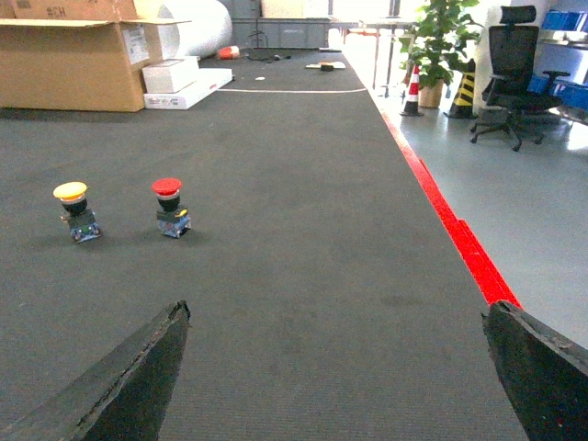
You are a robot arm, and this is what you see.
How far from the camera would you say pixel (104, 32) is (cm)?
102 centimeters
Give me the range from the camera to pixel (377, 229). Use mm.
562 millimeters
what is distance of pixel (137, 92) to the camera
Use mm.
1127 millimeters
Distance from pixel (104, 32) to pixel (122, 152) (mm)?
429 millimeters
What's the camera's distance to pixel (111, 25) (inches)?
40 inches
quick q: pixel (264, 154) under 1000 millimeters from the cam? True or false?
true
